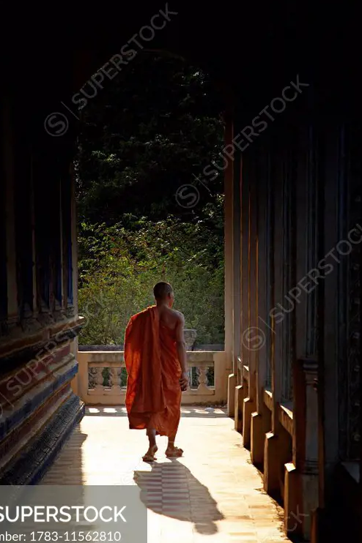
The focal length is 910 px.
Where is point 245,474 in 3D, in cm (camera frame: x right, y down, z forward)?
(65, 204, 910)

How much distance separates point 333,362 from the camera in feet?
17.2

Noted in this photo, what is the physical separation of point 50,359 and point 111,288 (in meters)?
7.71

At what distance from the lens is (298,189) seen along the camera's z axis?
6911 mm

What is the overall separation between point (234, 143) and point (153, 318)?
12.5 feet

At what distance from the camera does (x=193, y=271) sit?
763 inches

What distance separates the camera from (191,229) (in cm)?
2231

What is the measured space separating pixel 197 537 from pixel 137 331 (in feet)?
13.2

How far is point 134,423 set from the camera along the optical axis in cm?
1017

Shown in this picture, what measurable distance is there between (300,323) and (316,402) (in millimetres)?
721

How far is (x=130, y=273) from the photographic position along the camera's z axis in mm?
18487

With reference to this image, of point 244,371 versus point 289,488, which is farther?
point 244,371

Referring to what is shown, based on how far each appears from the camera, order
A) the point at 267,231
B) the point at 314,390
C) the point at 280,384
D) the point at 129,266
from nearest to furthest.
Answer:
1. the point at 314,390
2. the point at 280,384
3. the point at 267,231
4. the point at 129,266

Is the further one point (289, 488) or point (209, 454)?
point (209, 454)

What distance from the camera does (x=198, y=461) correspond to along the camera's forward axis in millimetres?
9947

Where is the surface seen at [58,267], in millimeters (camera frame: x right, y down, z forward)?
(-1635, -54, 12184)

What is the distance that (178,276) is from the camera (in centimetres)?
1931

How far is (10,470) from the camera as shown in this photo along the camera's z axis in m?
7.16

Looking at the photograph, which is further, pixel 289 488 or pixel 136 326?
pixel 136 326

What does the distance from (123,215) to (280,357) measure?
19.0m

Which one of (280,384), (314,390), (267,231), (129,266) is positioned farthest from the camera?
(129,266)

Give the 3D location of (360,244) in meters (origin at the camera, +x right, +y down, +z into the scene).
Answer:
(0.96, -0.14, 4.85)

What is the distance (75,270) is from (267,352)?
5292 mm
